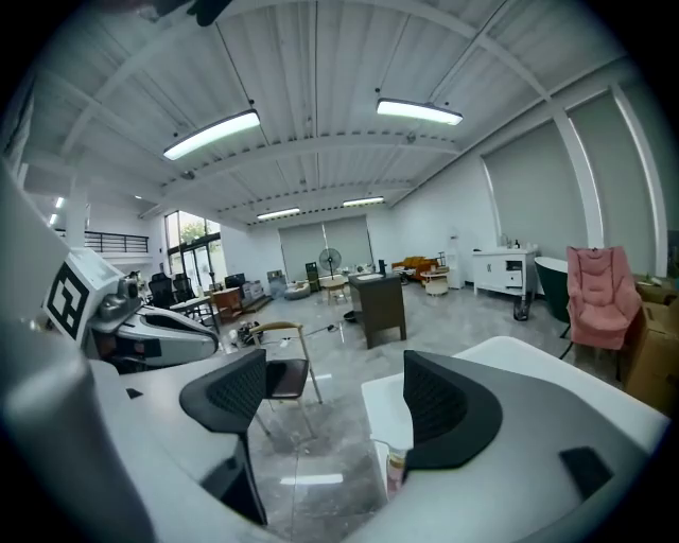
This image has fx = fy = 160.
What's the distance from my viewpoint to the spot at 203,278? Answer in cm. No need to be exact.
Somewhere near 549 cm.
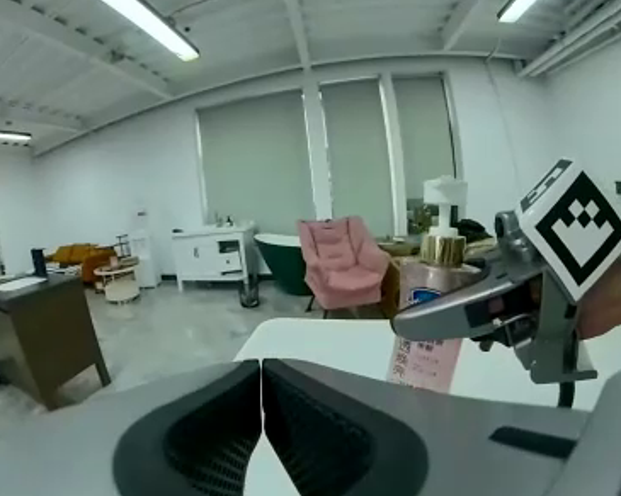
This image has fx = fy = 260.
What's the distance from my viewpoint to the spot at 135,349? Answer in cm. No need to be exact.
Somewhere near 168 cm.
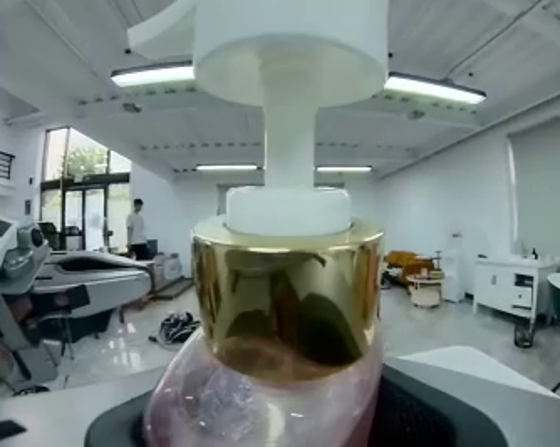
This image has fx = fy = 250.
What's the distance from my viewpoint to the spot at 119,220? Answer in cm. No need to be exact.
Somewhere near 629 cm.
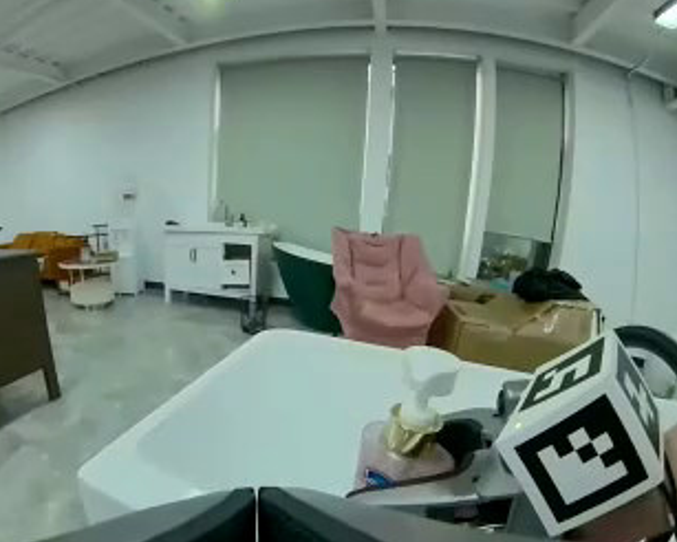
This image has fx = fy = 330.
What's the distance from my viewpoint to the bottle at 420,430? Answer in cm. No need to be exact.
Somewhere near 22 cm.
